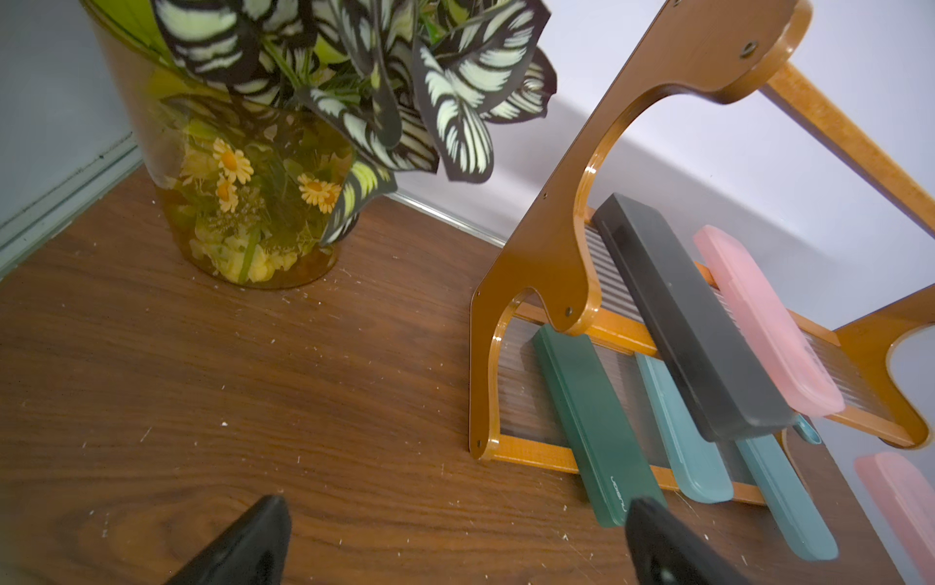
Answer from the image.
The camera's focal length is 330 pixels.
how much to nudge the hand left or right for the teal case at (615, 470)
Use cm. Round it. right: 14 cm
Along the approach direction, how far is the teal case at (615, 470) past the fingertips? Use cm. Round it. about 15 cm
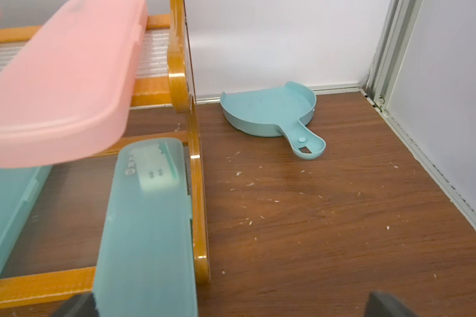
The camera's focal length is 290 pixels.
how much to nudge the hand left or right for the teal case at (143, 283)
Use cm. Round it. left: 6 cm
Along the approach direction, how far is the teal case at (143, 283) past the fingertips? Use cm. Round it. about 9 cm
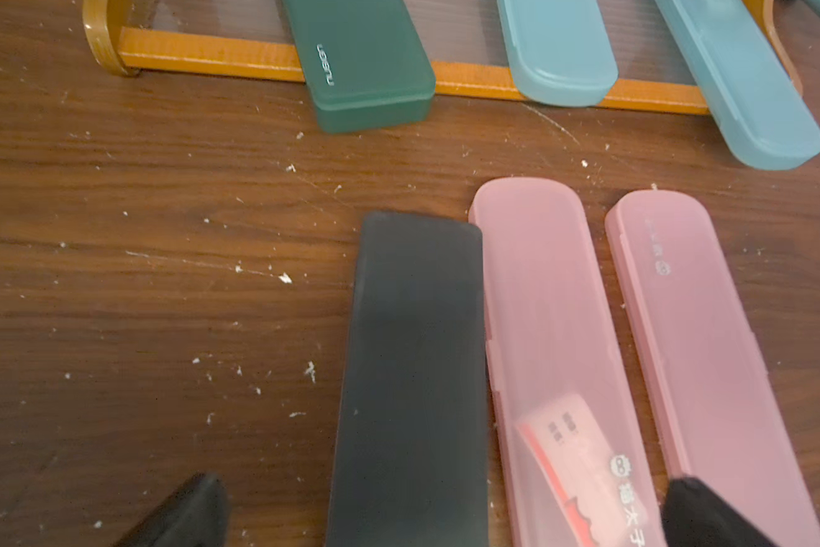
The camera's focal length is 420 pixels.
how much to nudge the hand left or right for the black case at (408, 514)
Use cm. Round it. left: 2 cm
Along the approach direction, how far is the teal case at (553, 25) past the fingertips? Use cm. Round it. about 27 cm
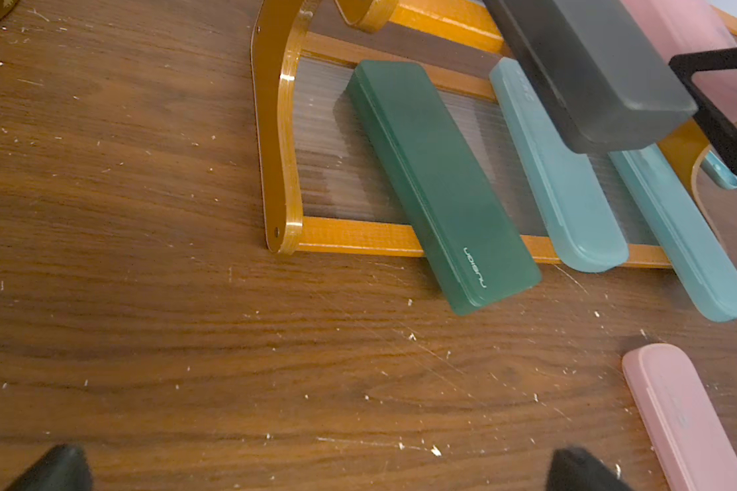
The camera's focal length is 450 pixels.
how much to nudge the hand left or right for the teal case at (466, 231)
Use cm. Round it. right: 9 cm
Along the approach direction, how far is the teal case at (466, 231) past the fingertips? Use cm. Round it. about 20 cm
